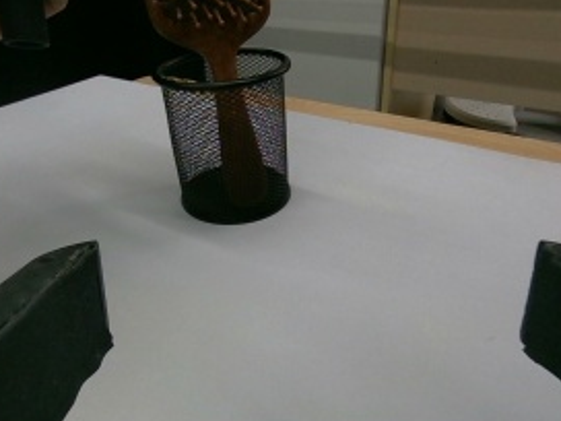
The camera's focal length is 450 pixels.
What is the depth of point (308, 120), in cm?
47.1
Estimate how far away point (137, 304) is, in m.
0.251
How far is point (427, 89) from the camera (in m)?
1.439
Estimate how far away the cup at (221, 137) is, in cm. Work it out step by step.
True size ≈ 7.8 cm
Opposite edges: (170, 137), (285, 137)
Size in pixels = 285 - 170 = 115 px
Depth = focal length × true size / size in pixels = 450 × 7.8 / 115 = 30.5 cm
